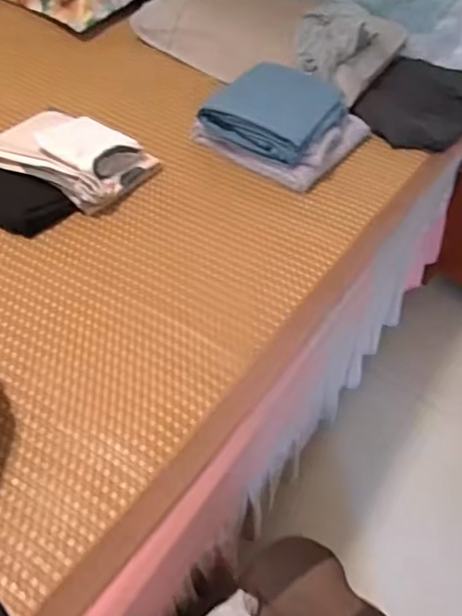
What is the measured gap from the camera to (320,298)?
1.000 m

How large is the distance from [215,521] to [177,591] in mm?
113

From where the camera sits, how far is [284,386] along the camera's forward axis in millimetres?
943

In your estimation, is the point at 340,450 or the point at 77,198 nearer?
the point at 77,198

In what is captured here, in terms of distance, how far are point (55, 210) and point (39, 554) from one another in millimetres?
669

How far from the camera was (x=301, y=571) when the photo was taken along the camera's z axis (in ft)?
3.079

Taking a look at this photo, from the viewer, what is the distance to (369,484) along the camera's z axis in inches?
59.68

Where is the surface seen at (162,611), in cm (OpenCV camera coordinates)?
(-9.9, 44.3, 86.9)

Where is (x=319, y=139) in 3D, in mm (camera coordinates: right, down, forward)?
(192, -363, 1222)

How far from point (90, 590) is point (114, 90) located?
125.1cm

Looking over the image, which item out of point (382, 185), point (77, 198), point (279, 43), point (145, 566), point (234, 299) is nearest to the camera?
point (145, 566)

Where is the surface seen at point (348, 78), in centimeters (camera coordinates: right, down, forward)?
(29.7, -58.1, 142.6)

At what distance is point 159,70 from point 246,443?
1.130 meters

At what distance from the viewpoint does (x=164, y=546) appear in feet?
2.571

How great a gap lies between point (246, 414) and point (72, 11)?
4.610 feet

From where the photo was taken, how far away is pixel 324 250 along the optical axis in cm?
113.2

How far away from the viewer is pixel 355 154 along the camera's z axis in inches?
52.17

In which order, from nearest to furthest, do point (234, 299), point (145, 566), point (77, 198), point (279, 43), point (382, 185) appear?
point (145, 566) < point (234, 299) < point (77, 198) < point (382, 185) < point (279, 43)

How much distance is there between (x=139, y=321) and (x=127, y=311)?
3.4cm

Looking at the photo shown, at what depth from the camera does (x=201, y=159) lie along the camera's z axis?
1312 mm

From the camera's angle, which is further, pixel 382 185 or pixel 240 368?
pixel 382 185

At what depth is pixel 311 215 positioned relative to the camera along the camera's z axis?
1194mm
